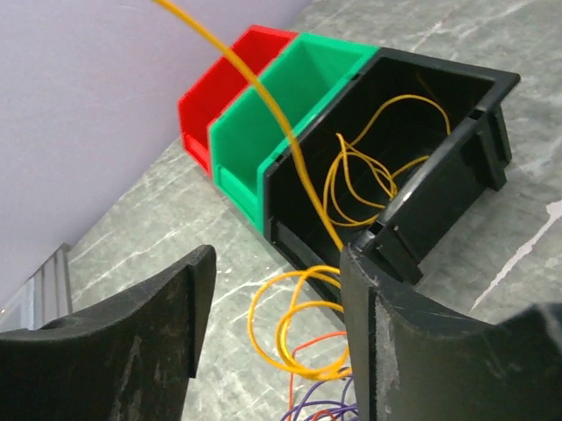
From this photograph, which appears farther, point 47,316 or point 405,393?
point 47,316

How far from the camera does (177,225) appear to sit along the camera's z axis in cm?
48.0

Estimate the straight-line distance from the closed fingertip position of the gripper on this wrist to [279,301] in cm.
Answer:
18.8

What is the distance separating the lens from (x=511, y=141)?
0.283 metres

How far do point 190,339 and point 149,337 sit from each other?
35 millimetres

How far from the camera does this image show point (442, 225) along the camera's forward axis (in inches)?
10.31

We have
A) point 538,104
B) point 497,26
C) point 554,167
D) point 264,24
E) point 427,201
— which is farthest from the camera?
point 264,24

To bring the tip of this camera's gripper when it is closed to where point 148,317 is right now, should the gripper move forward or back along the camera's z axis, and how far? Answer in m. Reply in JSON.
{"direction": "back", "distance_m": 0.065}

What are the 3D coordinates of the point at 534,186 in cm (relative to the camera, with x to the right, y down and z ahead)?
(17.5, -1.7, 25.6)

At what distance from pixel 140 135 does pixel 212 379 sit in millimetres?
419

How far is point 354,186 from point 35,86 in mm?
457

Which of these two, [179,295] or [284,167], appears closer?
[179,295]

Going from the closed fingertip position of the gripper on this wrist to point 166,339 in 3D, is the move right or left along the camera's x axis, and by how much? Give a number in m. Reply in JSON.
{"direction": "left", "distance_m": 0.027}

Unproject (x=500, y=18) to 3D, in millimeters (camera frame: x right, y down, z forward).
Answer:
(213, -186, 358)

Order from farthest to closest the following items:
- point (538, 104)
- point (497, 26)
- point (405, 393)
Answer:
1. point (497, 26)
2. point (538, 104)
3. point (405, 393)

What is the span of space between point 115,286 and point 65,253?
191 mm

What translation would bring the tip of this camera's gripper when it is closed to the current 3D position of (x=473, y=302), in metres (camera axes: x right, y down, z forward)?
(0.125, 0.041, 0.090)

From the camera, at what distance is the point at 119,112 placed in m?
0.578

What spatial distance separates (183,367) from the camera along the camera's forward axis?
10.9 centimetres

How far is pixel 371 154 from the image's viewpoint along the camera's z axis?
334 mm

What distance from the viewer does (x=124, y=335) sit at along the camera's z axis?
0.071 m

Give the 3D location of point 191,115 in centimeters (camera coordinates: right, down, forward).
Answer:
(-11.4, -12.3, 49.3)

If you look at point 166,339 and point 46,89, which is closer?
point 166,339

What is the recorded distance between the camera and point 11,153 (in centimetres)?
53.6

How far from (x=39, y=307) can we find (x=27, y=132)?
0.252 metres

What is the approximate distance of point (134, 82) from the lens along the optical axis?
56.9 cm

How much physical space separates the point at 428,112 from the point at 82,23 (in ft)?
1.526
